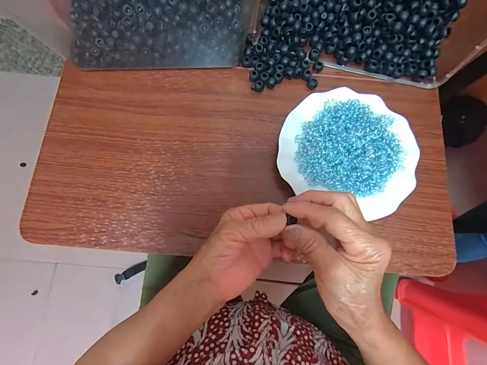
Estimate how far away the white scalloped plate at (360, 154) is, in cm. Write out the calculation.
Opposite edges: (276, 155), (419, 155)
Real size ≈ 19.8 cm
Size in pixels = 419 - 276 = 143 px
Focal length ≈ 230 px
Depth = focal length × real size / size in pixels = 230 × 19.8 / 143 = 31.8 cm
